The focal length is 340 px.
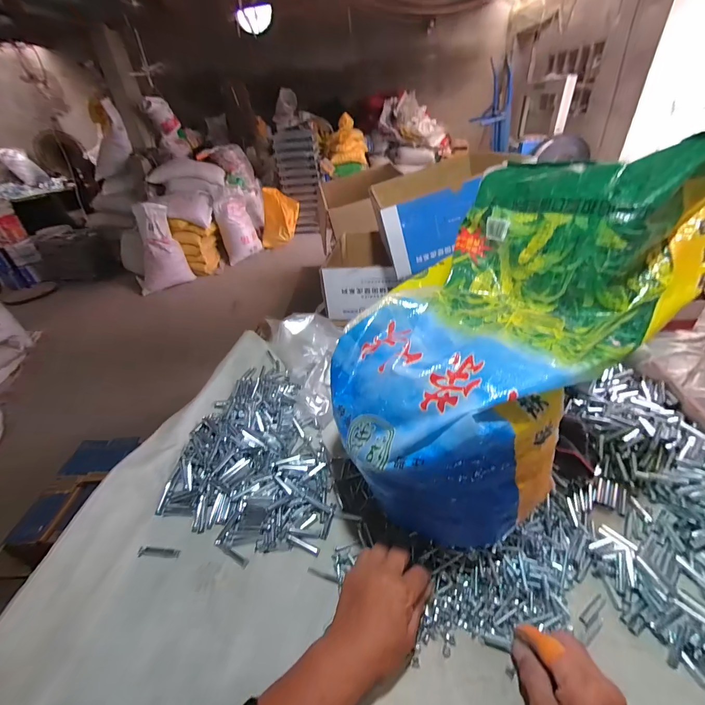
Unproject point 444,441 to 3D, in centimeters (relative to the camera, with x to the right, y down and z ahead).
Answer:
(9.1, 8.8, 33.7)

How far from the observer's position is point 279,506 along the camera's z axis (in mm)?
545

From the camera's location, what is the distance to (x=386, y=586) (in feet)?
1.289

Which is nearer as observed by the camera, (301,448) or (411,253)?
(301,448)

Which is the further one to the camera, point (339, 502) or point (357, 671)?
point (339, 502)

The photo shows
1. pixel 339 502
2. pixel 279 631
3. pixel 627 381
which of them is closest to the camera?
pixel 279 631

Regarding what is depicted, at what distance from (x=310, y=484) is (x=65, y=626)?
0.351 metres

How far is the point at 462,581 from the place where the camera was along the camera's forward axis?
45.3 cm

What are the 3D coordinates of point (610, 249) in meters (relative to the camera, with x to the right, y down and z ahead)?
(0.306, -0.122, 0.401)

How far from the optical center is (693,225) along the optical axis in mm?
395

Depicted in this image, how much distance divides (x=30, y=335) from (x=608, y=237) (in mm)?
2565

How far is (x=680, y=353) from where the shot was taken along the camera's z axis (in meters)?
0.858

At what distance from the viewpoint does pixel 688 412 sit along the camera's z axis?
2.065 feet

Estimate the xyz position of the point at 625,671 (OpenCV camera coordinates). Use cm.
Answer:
(32.2, 37.6, 39.8)

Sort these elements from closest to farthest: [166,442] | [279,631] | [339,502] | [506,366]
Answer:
[506,366]
[279,631]
[339,502]
[166,442]

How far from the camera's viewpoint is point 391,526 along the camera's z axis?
0.534 meters

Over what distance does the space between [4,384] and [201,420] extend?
1730mm

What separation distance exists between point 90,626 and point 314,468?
1.153 feet

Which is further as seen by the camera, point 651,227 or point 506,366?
point 651,227

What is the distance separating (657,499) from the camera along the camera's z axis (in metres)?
0.533

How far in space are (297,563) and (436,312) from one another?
0.416 metres

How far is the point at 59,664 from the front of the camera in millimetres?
404

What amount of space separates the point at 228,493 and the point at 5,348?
196.4 cm
